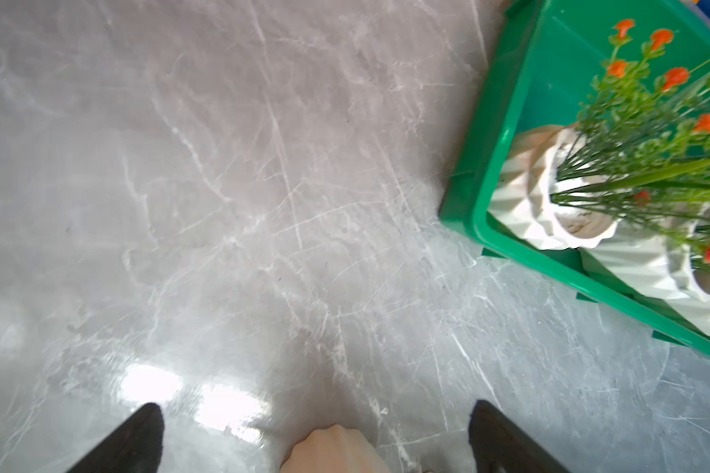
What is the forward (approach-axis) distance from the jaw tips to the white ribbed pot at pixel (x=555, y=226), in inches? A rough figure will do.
Roughly 5 in.
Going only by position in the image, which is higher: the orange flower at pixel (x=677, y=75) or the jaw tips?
In the image, the orange flower at pixel (x=677, y=75) appears higher than the jaw tips.
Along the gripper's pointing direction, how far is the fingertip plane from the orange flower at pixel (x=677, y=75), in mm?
100 mm more.
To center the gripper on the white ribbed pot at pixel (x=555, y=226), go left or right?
The white ribbed pot at pixel (x=555, y=226)? right.
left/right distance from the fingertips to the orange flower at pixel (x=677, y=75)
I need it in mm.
Close to 166 mm right.
